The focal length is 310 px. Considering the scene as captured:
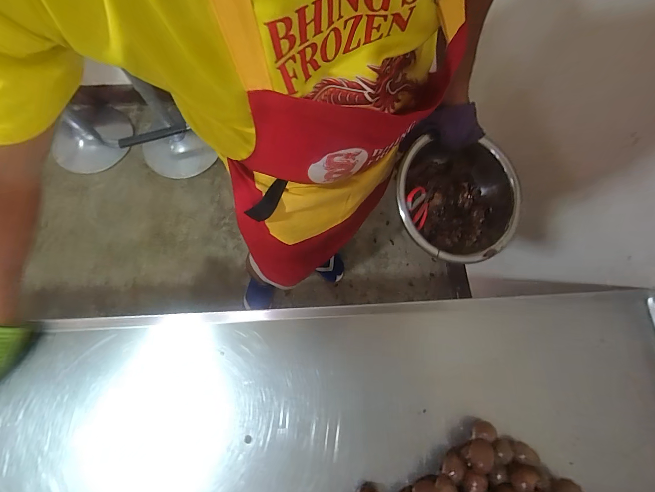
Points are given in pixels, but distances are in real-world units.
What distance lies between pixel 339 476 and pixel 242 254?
1.00m

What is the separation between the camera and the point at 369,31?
0.909 ft

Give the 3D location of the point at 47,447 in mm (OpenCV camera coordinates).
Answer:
(-421, 304, 471)

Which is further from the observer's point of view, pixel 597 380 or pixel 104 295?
pixel 104 295

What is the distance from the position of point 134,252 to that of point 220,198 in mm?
433

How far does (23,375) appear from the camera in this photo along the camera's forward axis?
1.613 ft

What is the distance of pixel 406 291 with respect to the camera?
130.9cm

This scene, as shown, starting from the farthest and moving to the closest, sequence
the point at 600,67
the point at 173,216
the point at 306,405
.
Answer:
the point at 173,216 > the point at 600,67 > the point at 306,405

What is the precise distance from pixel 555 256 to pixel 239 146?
0.77m

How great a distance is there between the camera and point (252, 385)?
0.51m

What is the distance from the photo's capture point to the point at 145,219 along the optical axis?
140.3 cm

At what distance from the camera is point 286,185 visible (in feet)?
1.77

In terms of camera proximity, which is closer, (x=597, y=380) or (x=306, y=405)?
(x=306, y=405)

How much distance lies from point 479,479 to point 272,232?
512 mm

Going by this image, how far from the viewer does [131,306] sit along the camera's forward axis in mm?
1287

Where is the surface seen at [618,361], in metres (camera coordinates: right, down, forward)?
(0.556, 0.221, 0.598)

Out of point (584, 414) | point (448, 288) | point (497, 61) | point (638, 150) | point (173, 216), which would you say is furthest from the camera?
point (173, 216)

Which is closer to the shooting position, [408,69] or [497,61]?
[408,69]

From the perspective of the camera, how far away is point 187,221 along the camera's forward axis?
1400 millimetres

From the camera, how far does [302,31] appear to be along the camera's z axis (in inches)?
9.41

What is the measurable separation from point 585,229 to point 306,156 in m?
0.67

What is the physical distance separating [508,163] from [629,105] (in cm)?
21.5

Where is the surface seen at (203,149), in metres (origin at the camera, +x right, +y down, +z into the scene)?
(-0.567, -0.440, 1.428)
